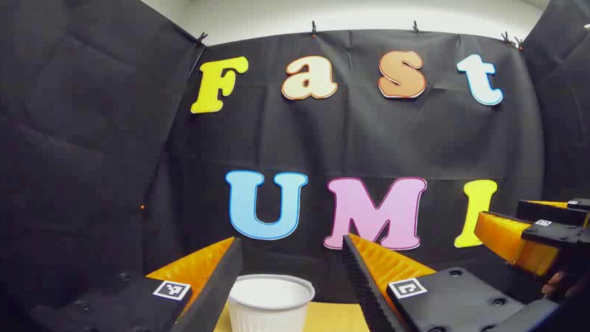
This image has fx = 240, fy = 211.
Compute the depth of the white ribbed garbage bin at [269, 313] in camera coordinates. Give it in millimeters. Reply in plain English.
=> It's roughly 401mm from the lens.
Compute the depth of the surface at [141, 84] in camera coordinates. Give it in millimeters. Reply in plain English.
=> It's roughly 715mm from the lens.
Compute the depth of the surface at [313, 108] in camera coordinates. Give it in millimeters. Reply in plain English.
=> It's roughly 848mm from the lens.
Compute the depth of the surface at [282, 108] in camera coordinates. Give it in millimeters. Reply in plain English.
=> It's roughly 876mm from the lens.
